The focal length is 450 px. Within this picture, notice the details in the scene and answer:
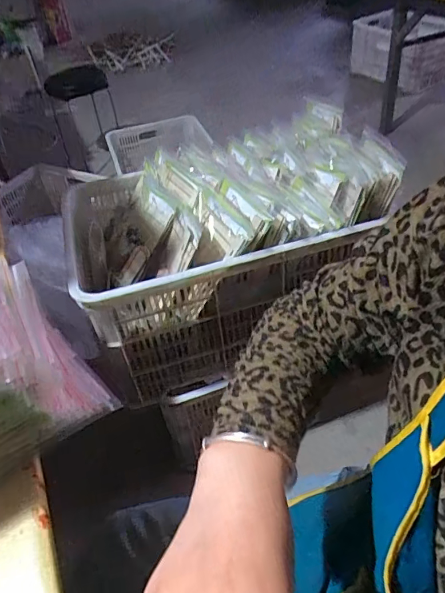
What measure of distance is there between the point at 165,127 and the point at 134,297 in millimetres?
1486

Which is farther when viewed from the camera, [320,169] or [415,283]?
[320,169]

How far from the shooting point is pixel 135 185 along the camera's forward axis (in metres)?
1.051

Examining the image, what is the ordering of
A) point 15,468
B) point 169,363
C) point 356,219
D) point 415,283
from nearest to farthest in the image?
point 415,283, point 15,468, point 356,219, point 169,363

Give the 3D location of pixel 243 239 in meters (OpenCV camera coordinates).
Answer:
(0.036, -0.096, 0.757)

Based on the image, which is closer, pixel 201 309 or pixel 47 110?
pixel 201 309

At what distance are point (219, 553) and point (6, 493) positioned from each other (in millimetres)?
250

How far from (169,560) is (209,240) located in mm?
606

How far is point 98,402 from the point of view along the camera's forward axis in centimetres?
44.8

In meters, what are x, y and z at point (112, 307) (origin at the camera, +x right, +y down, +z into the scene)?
(-0.188, 0.019, 0.768)

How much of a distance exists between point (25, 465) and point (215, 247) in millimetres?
497

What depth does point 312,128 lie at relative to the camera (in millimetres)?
965

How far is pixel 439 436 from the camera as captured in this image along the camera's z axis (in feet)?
0.898

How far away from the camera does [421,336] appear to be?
30.4 cm

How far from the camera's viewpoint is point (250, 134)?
105.0 centimetres

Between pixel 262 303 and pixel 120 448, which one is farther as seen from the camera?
pixel 120 448

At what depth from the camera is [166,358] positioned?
2.886ft

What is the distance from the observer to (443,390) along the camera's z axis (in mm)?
273

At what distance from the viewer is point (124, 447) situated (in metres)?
0.963

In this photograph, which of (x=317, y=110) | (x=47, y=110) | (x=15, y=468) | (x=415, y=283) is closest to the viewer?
(x=415, y=283)

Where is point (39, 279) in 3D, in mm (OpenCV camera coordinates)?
(-558, -53, 1360)

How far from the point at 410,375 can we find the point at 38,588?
1.059 ft

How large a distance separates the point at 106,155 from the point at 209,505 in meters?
2.345
